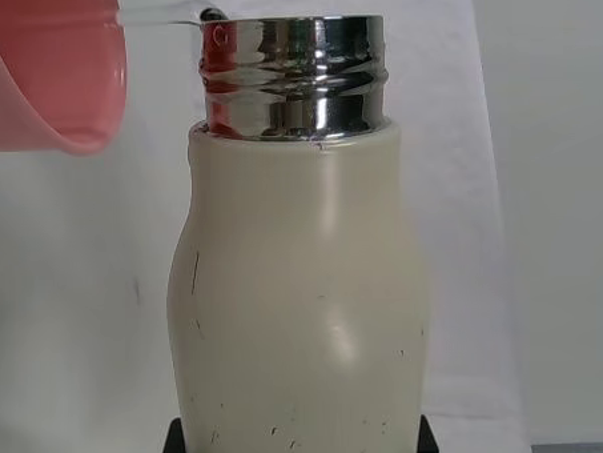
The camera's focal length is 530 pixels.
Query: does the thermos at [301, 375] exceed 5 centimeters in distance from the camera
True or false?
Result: True
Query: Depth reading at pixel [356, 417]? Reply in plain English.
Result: 13 centimeters, roughly.
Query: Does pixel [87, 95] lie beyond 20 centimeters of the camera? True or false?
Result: False
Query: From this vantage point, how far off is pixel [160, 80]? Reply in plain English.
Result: About 44 centimeters.
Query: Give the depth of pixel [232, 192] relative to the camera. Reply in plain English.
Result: Roughly 11 centimeters.
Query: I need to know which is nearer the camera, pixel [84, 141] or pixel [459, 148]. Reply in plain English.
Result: Pixel [84, 141], by the look of it.
